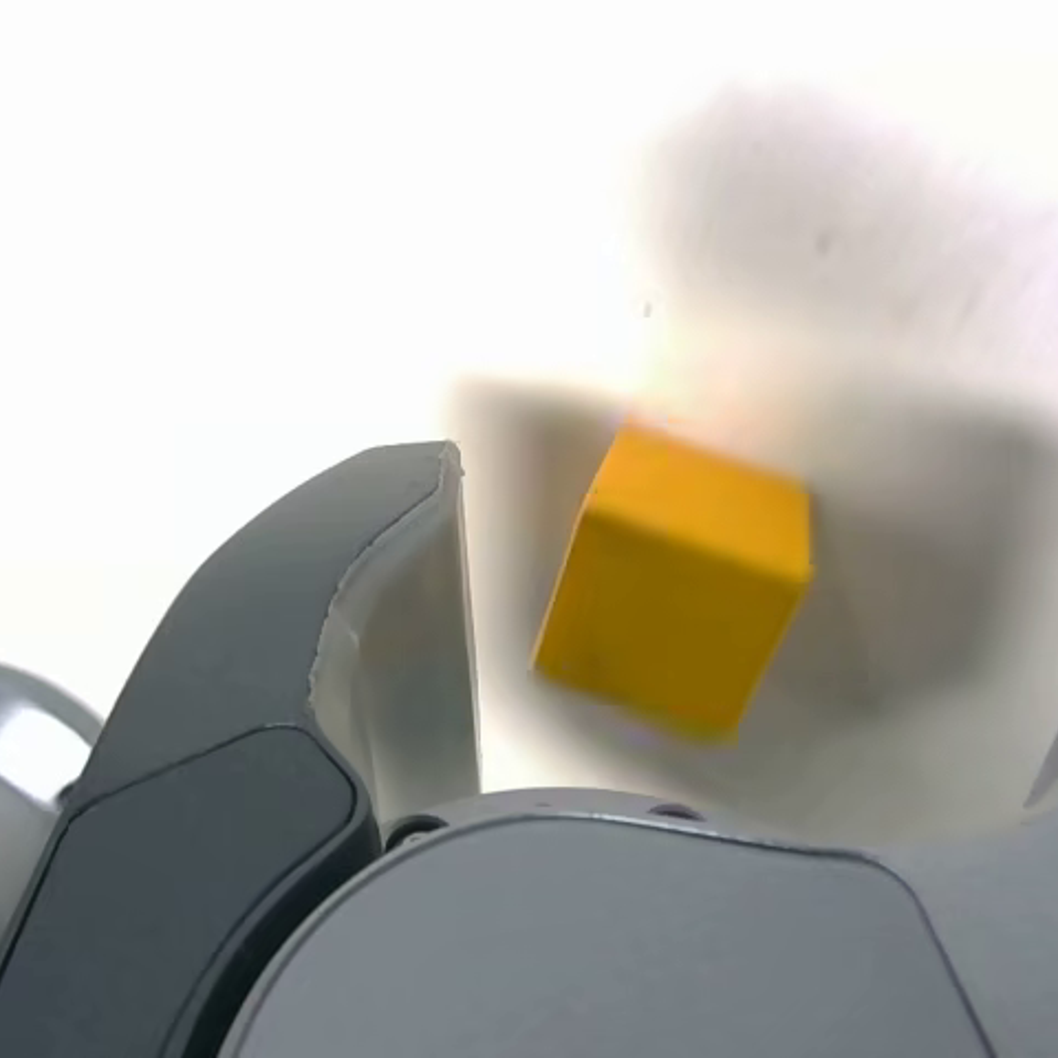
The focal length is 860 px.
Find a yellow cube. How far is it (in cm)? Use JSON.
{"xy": [673, 576], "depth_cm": 14.9}
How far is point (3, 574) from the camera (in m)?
0.272
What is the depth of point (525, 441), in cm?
19.1
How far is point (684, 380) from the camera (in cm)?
17.3
